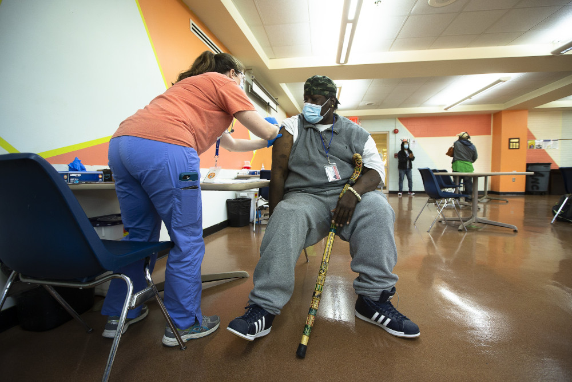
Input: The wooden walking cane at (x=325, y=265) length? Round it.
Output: 0.8 m
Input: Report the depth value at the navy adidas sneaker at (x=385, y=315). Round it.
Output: 1.3 m
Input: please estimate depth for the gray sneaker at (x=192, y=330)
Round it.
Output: 1.2 m
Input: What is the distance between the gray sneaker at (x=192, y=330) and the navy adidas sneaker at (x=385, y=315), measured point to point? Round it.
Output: 0.8 m
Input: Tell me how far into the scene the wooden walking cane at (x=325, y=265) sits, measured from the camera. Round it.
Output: 1.3 m
